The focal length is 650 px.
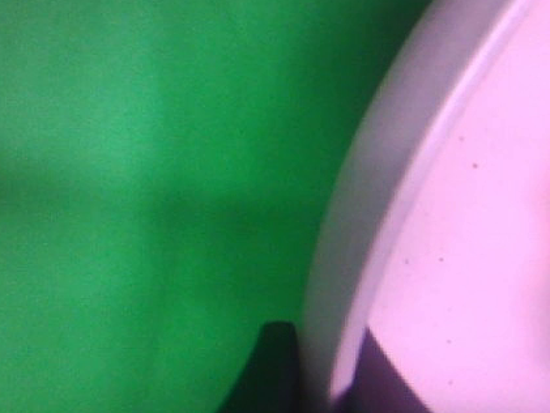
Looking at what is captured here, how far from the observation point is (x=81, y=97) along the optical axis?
0.172 meters

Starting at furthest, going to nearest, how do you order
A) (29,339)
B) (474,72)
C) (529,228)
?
(29,339)
(529,228)
(474,72)

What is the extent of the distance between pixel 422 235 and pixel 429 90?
0.145 feet

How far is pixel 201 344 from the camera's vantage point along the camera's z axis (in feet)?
0.677

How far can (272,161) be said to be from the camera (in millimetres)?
205

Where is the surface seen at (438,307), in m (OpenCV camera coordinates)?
(0.032, 0.020, 0.129)

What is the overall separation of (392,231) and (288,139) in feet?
0.411

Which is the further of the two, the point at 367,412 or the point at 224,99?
the point at 224,99

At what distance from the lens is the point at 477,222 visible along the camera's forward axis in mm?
128

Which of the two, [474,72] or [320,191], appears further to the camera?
[320,191]

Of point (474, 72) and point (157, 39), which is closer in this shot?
point (474, 72)

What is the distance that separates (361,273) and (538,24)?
0.201 ft

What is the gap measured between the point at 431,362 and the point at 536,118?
5.3 centimetres

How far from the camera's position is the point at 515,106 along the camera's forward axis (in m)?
0.121

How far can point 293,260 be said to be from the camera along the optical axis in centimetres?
21.8

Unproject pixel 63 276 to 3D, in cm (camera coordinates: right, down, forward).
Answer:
(-5.7, 1.9, 17.9)

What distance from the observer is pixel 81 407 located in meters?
0.188

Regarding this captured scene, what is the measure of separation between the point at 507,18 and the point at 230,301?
148 millimetres

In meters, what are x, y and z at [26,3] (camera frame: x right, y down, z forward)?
(-0.060, -0.049, 0.161)

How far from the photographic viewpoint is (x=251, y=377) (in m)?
0.094

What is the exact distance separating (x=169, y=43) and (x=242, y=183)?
4.7 cm

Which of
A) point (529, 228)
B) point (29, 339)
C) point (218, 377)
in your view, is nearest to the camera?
point (529, 228)

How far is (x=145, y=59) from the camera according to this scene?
6.99 inches
